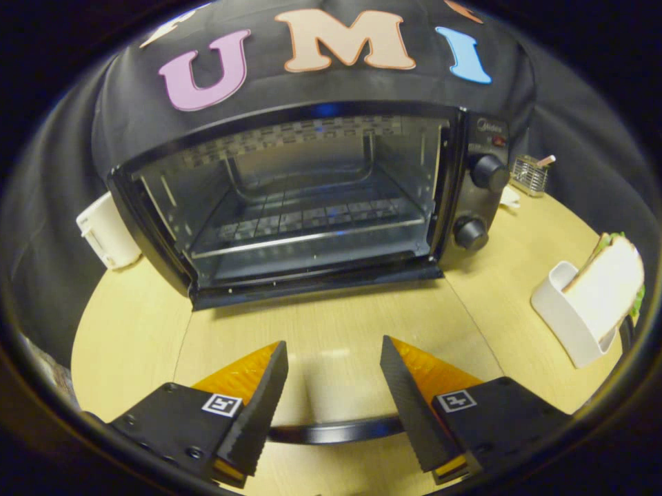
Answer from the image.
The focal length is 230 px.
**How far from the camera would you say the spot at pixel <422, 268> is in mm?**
208

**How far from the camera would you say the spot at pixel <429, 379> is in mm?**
83

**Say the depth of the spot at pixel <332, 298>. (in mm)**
233

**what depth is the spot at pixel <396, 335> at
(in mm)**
184

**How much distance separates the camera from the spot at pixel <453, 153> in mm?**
135

